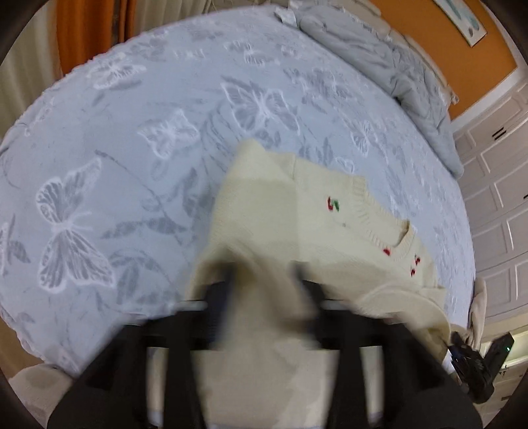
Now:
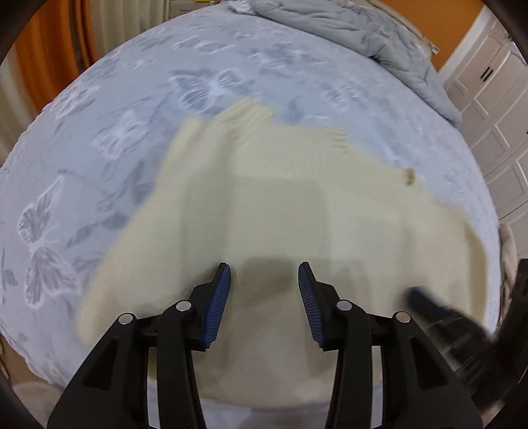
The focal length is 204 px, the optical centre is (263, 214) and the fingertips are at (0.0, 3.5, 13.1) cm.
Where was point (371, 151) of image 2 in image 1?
[379, 200]
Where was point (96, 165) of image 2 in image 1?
[142, 159]
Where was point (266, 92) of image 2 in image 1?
[306, 124]
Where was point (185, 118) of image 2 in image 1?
[239, 136]
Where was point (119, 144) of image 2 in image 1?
[170, 144]
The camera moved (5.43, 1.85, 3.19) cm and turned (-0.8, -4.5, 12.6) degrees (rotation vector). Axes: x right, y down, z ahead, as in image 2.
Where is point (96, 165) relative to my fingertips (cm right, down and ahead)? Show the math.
Same point in image 1: (142, 159)
Lens distortion: too large to triangulate
Depth ≈ 15.3 cm
Right of the camera ≈ -17.3 cm
Down from the camera ≈ -5.1 cm
From the fingertips = (right, down, depth) − fingertips = (-17.3, -5.1, 15.3) − (0.0, 3.5, 13.1) = (-17.3, -8.6, 2.2) cm
Between the fingers? no
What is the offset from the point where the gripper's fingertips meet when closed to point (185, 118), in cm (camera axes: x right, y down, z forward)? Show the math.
Same point in image 1: (239, 136)
Lens distortion: too large to triangulate
Depth ≈ 20.3 cm
Right of the camera ≈ -8.9 cm
Down from the camera ≈ -11.1 cm
From the fingertips = (right, down, depth) − fingertips = (-8.9, -11.1, 20.3) − (0.0, 3.5, 13.1) = (-8.9, -14.6, 7.2) cm
Between the fingers? no
